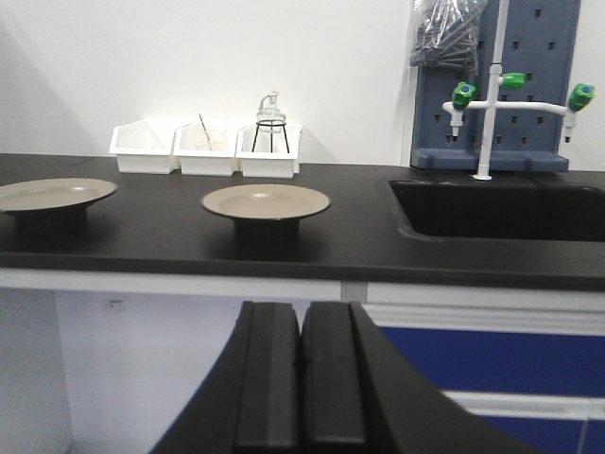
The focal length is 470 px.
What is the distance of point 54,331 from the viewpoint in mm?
1138

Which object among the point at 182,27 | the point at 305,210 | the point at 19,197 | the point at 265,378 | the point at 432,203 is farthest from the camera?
the point at 182,27

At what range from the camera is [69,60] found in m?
1.35

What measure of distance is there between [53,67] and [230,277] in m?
1.04

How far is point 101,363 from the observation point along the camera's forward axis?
118.1 cm

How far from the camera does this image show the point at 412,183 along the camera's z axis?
1175 millimetres

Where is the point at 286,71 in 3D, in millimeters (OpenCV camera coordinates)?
(-44, -398, 1328)

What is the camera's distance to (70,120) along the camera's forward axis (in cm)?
140.2

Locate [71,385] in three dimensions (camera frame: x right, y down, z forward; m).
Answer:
(-0.589, 0.443, 1.204)

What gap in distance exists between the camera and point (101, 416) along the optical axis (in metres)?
1.22

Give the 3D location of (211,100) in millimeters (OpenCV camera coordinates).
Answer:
(-265, -324, 1363)

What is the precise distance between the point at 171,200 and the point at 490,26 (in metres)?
0.92

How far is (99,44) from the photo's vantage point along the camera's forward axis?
4.382ft

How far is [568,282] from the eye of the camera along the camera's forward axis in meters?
0.66

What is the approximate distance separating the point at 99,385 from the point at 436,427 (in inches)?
51.74

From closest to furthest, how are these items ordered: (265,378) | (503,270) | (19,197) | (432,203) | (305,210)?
1. (265,378)
2. (503,270)
3. (305,210)
4. (19,197)
5. (432,203)

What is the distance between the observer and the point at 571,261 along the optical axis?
70.9 cm

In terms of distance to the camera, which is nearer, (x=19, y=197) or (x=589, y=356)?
(x=589, y=356)

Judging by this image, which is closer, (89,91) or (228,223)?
(228,223)

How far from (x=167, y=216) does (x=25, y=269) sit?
251 mm

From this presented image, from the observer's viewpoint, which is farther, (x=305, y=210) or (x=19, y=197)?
(x=19, y=197)

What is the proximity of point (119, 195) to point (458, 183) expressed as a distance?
0.80 m

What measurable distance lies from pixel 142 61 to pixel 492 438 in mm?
1438
